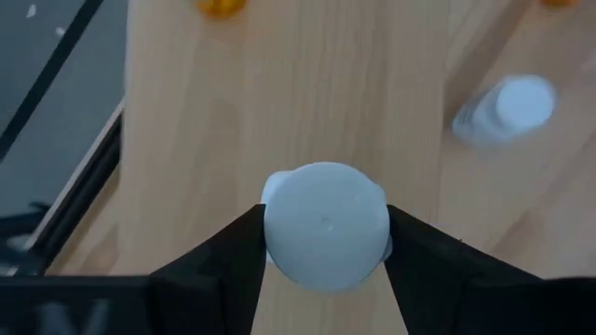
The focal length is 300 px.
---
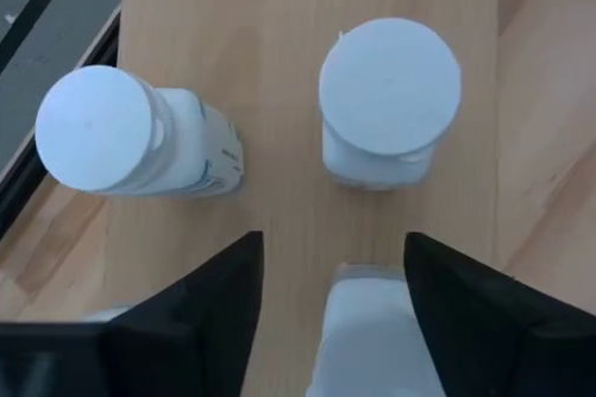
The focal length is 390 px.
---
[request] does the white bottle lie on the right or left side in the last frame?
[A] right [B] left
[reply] B
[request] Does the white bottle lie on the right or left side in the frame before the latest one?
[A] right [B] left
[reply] A
